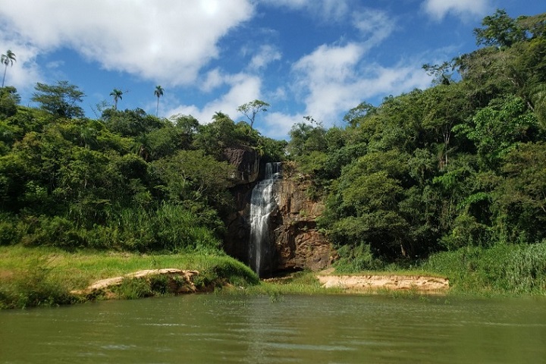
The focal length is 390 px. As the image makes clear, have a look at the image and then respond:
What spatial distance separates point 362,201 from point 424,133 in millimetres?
10001

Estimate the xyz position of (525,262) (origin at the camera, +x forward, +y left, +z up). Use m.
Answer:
(21.55, -14.03, -4.49)

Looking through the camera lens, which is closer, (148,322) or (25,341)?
(25,341)

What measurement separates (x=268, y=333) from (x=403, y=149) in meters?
30.9

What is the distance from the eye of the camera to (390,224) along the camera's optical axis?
1158 inches

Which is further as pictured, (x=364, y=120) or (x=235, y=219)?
(x=364, y=120)

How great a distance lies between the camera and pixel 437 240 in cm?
2994

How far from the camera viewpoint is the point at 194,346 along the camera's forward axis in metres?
6.14

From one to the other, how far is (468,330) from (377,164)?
82.7ft

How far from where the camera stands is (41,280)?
12.4m

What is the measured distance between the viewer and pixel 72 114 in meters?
46.2

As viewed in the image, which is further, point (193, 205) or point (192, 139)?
point (192, 139)

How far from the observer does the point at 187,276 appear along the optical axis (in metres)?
19.3

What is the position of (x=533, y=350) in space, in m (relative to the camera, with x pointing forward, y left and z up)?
(6.00, -4.03, -2.61)

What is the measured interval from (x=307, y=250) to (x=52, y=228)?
2204 centimetres

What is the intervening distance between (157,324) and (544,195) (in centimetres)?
2536

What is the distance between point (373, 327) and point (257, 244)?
30122 millimetres

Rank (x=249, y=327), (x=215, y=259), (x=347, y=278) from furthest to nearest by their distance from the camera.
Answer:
1. (x=347, y=278)
2. (x=215, y=259)
3. (x=249, y=327)

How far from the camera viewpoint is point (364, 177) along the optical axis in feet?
104

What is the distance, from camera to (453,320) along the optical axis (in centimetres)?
972

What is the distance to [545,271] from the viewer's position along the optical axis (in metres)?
20.6

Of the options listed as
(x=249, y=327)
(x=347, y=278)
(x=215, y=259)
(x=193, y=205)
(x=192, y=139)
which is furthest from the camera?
(x=192, y=139)

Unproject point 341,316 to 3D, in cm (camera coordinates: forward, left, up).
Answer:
(1026, -182, -357)
